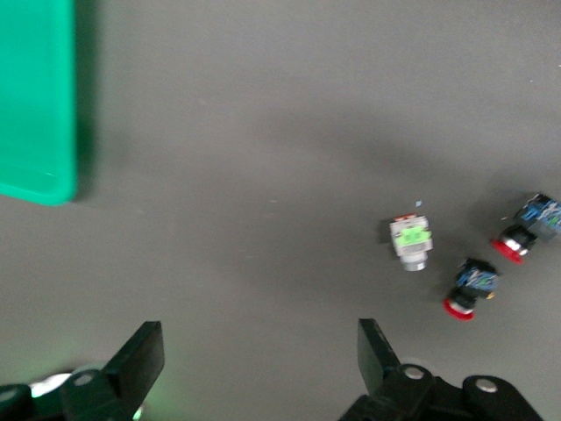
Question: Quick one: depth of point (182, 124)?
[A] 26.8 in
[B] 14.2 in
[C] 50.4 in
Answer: B

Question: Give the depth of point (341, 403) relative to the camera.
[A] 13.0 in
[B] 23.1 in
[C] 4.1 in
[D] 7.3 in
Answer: B

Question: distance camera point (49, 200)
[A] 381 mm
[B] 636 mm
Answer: A

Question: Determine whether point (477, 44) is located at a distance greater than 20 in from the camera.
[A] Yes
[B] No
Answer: B

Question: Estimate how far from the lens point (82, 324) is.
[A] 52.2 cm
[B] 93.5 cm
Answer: A

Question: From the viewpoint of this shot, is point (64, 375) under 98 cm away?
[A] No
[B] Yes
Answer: B

